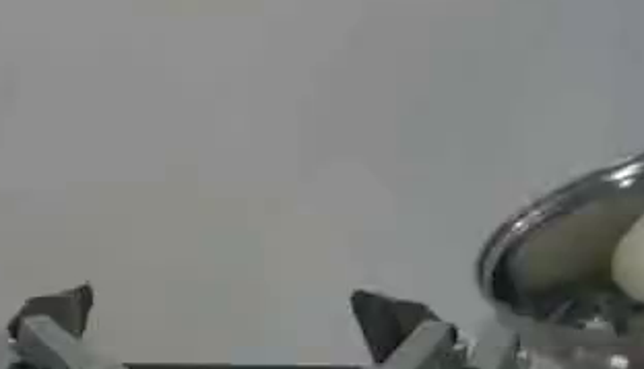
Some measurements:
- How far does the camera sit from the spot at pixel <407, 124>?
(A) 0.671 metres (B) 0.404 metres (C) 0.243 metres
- (A)
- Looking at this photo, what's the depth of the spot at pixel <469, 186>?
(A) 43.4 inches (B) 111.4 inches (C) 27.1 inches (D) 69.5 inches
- (C)
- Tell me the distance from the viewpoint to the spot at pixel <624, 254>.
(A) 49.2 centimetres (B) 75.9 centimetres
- (A)
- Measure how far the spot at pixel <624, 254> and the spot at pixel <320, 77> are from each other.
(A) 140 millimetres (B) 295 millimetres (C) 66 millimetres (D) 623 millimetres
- (B)
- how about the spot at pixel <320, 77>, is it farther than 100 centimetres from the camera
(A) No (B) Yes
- (A)
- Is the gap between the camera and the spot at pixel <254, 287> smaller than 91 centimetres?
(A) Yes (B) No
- (A)
